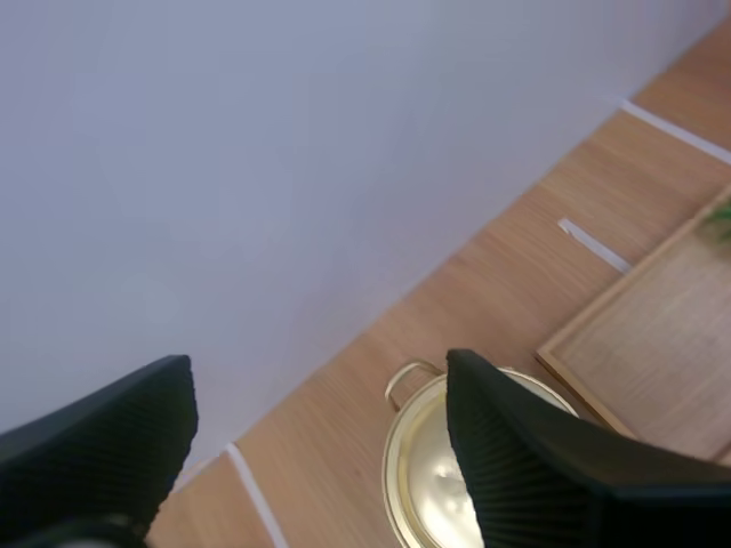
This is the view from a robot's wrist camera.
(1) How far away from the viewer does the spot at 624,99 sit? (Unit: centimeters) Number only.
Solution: 52.1
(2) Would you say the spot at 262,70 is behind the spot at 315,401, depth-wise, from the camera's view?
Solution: no
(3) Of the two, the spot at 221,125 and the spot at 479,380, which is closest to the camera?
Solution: spot at 479,380
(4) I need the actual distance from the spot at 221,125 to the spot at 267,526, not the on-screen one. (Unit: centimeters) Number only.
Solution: 40.2
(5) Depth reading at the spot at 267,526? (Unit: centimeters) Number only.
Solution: 45.2
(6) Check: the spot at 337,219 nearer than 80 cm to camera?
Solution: yes
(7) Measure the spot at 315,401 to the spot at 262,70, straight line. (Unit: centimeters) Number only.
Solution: 36.0
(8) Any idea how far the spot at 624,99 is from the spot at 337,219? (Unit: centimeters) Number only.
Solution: 39.9
